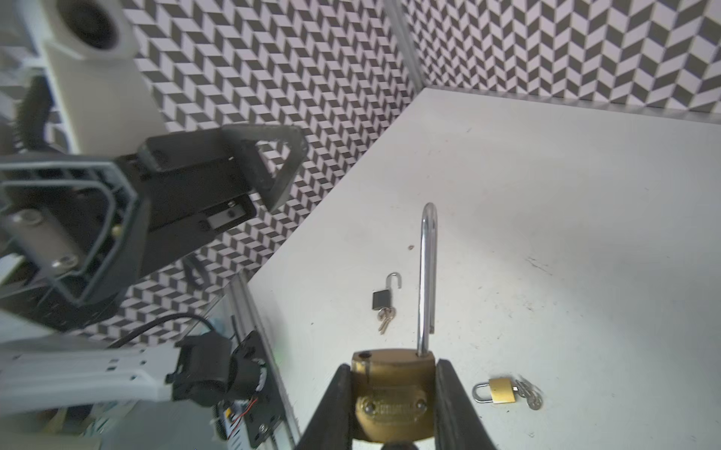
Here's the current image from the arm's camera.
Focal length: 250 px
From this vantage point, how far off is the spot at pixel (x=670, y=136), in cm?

35.6

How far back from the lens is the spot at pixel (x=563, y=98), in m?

0.484

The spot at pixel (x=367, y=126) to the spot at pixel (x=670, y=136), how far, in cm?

61.5

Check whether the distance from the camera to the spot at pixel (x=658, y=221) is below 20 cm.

No

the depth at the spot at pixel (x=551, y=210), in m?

0.379

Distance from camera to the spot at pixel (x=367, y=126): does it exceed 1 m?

No

